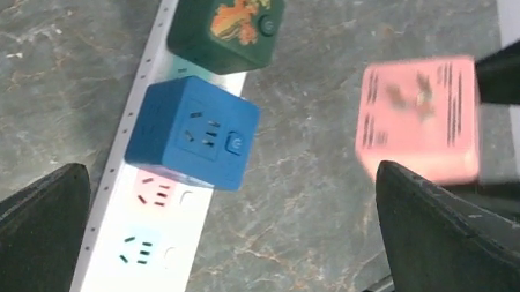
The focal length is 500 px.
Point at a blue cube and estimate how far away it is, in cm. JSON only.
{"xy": [193, 134], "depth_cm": 30.3}
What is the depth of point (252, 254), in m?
0.44
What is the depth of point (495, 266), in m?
0.08
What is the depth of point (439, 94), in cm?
26.4
